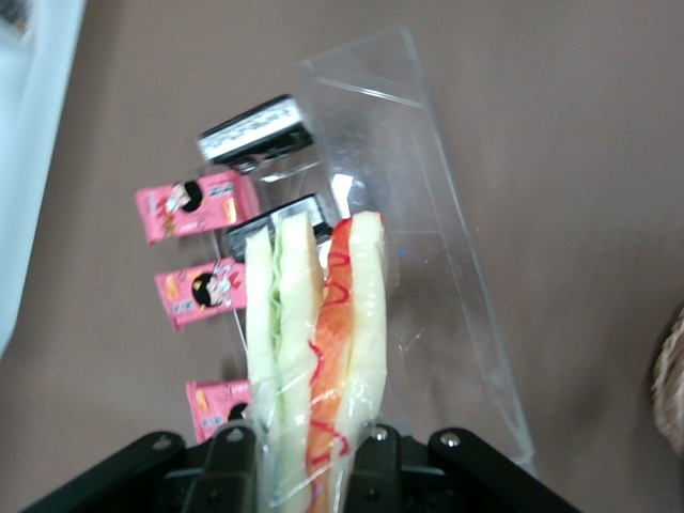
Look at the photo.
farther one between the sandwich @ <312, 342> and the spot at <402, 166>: spot at <402, 166>
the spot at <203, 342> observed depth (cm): 46
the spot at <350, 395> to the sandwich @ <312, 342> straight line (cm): 2
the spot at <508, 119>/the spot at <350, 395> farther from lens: spot at <508, 119>
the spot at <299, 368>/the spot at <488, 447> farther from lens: spot at <299, 368>
